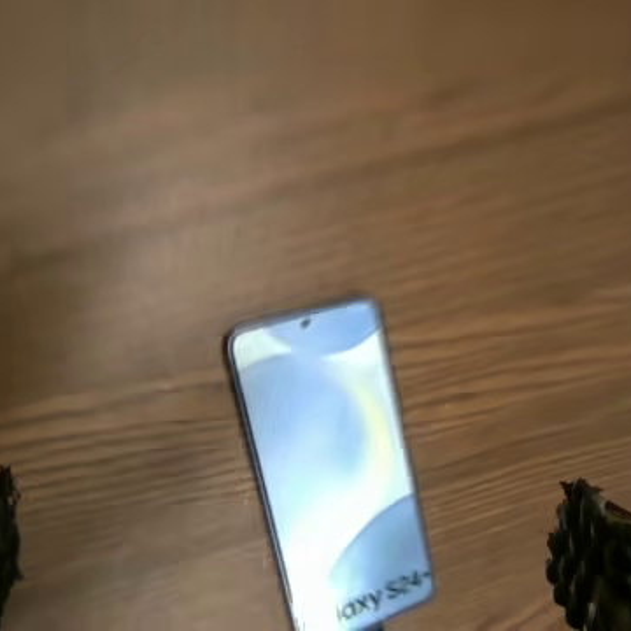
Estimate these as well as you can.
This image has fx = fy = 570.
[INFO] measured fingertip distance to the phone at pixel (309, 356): 6.6 inches
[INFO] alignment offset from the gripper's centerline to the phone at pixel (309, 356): right: 0.3 inches, then down: 2.3 inches
